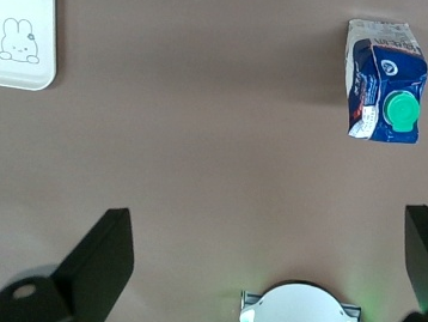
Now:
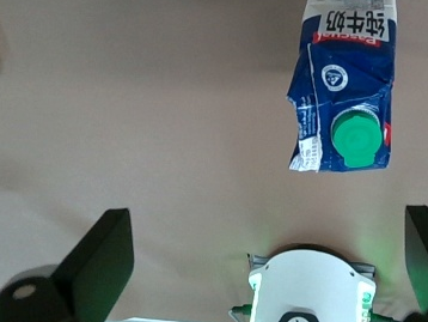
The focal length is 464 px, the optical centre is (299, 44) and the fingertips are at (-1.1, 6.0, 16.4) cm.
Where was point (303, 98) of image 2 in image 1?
[370, 75]
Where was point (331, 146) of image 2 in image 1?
[384, 115]
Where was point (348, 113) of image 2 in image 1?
[397, 92]
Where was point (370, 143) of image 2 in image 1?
[411, 114]
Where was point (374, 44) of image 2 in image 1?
[412, 54]
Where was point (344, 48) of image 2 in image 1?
[393, 53]
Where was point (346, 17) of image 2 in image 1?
[387, 40]
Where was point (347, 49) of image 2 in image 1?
[395, 53]
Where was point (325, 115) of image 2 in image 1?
[383, 90]
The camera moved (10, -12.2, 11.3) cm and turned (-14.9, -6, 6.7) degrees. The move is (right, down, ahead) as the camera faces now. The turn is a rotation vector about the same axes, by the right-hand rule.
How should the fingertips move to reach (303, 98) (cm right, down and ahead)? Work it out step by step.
Match in image 1: (370, 75)
Lens distortion: small
With the camera's turn undone = (370, 75) rotated by (14.9, 6, -6.7) degrees = (419, -59)
Disparity in y = -59 - 98 = -157 px
Pixels from centre = -59 - 44 = -103 px
Depth = (focal length · move down - pixels from centre · move ahead) / disparity = (464 · (-12.2) - (-103) · 11.3) / (-157) = (-5660.8 - (-1163.9)) / (-157) = -4496.9 / (-157) = 28.6 cm
Right of the camera = (x - centre x) · depth / focal length = (303 - 299) · 28.6 / 464 = 0.2 cm
Down from the camera = (y - centre y) · depth / focal length = (98 - 44) · 28.6 / 464 = 3.3 cm
From the fingertips = (right, down, depth) - fingertips = (0.2, 3.3, 28.6) - (-1.1, 6.0, 16.4) = (1.3, -2.7, 12.2) cm
If I closed now, would that point be between the fingertips? no
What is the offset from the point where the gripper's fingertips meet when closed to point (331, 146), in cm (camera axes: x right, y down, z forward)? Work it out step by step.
Match in image 1: (384, 115)
Lens distortion: small
With the camera's turn undone = (384, 115) rotated by (14.9, 6, -6.7) degrees = (436, -20)
Disparity in y = -20 - 146 = -166 px
Pixels from centre = -20 - 44 = -64 px
Depth = (focal length · move down - pixels from centre · move ahead) / disparity = (464 · (-12.2) - (-64) · 11.3) / (-166) = (-5660.8 - (-723.2)) / (-166) = -4937.6 / (-166) = 29.7 cm
Right of the camera = (x - centre x) · depth / focal length = (331 - 299) · 29.7 / 464 = 2.0 cm
Down from the camera = (y - centre y) · depth / focal length = (146 - 44) · 29.7 / 464 = 6.5 cm
From the fingertips = (right, down, depth) - fingertips = (2.0, 6.5, 29.7) - (-1.1, 6.0, 16.4) = (3.1, 0.5, 13.3) cm
If I closed now, would that point be between the fingertips? no
